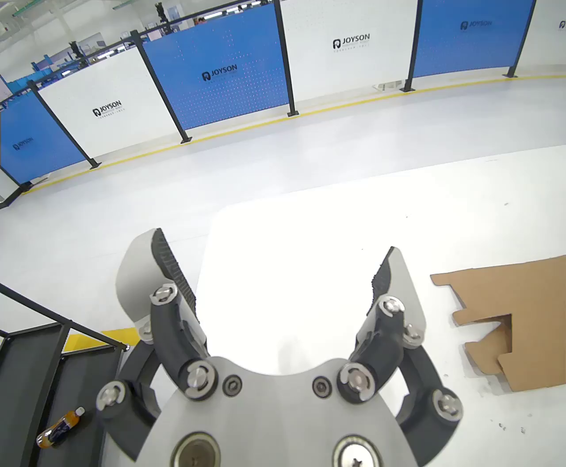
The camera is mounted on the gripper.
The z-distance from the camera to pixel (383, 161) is 166 cm.
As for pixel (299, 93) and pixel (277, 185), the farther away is pixel (299, 93).
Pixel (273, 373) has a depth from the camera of 25 cm.
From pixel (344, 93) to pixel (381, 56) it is 51 cm.
